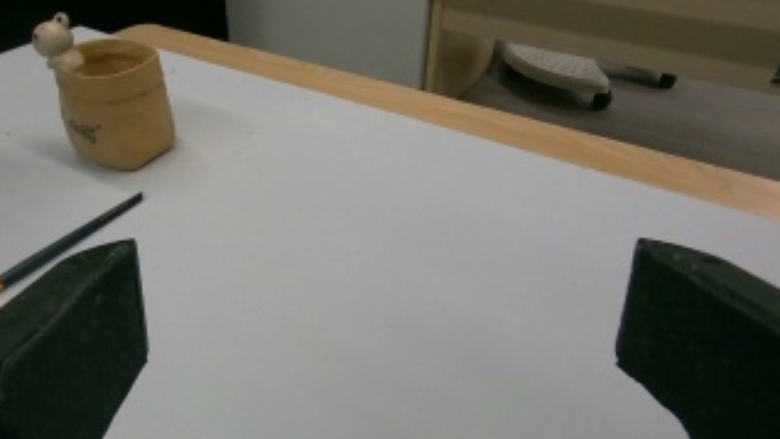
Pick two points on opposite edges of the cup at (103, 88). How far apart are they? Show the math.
True size ≈ 7.8 cm
Endpoints: (59, 106), (159, 67)
Apparent size = √((159 - 59)² + (106 - 67)²) = 107 px
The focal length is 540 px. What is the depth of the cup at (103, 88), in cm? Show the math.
Depth = focal length × true size / apparent size = 540 × 7.8 / 107 = 39.4 cm
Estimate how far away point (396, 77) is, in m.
1.622
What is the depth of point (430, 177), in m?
0.393
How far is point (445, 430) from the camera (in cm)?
23.6
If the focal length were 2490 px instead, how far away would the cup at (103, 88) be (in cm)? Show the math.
Depth = focal length × true size / apparent size = 2490 × 7.8 / 107 = 181.5 cm
